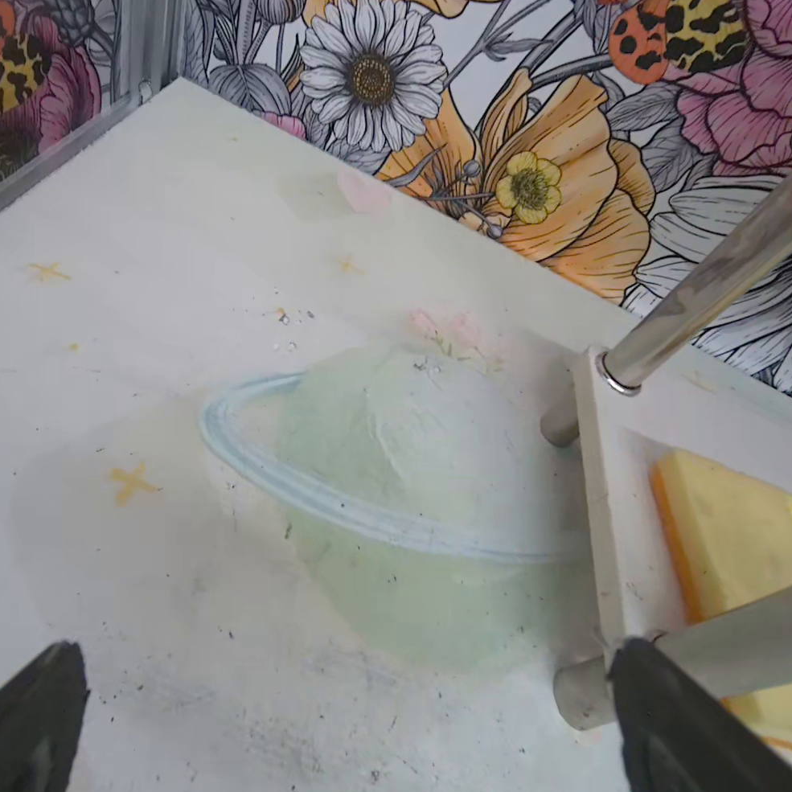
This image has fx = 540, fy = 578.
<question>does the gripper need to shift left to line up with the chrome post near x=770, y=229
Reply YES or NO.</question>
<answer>NO</answer>
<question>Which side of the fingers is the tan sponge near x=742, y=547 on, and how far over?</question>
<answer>Right by 17.9 cm</answer>
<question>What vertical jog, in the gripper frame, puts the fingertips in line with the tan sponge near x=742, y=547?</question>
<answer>Down by 9.3 cm</answer>
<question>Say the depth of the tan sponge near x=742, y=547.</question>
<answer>25.0 cm</answer>
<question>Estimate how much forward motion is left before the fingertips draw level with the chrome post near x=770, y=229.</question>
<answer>18.8 cm</answer>
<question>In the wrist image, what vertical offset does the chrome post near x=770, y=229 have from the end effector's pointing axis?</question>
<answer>Up by 2.9 cm</answer>
